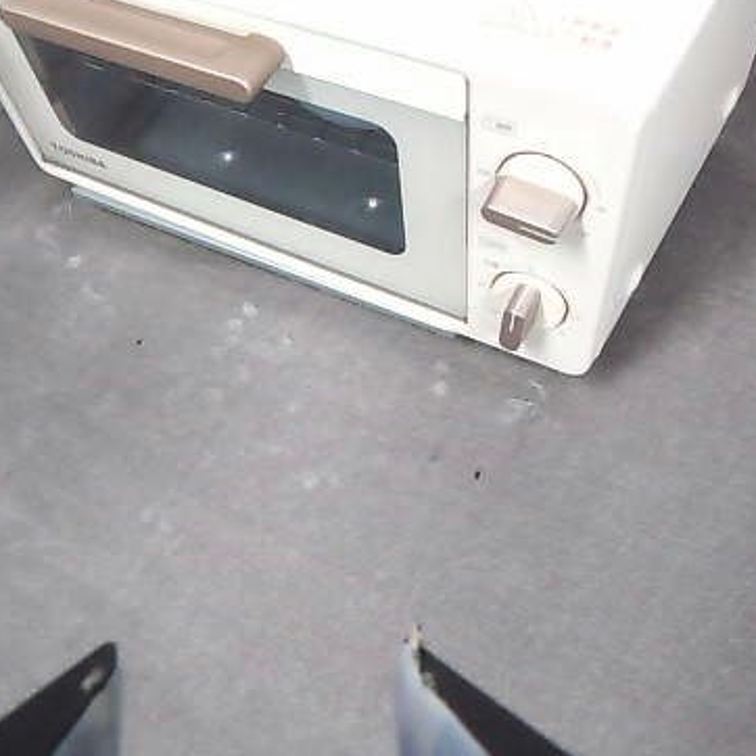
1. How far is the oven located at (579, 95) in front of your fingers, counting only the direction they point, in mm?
About 234 mm.
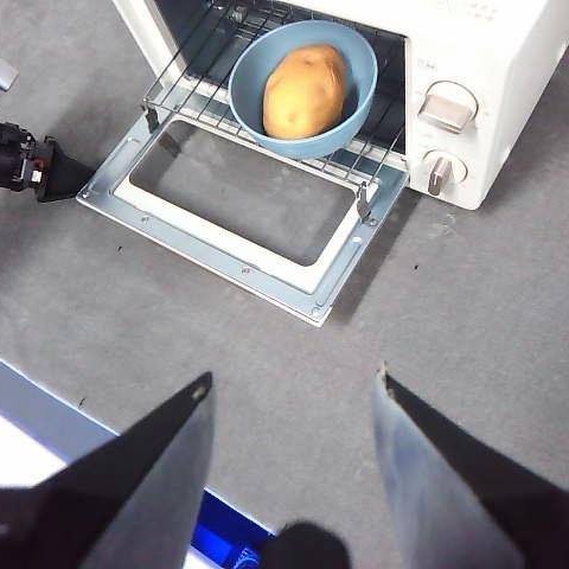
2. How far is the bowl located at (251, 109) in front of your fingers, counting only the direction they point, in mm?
About 366 mm.
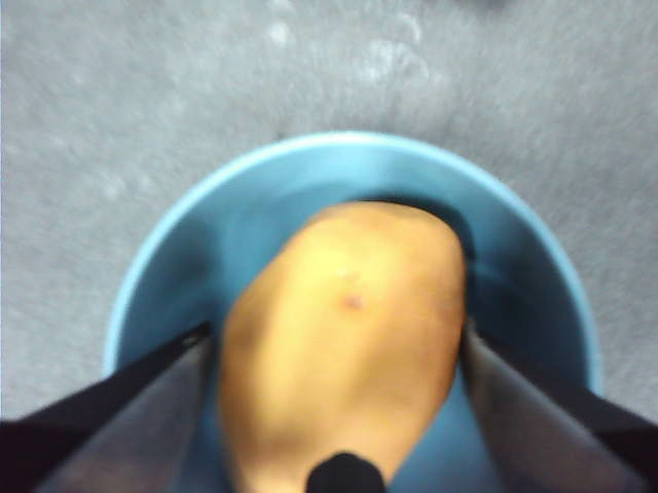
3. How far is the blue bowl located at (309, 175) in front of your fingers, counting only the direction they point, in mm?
About 20 mm.
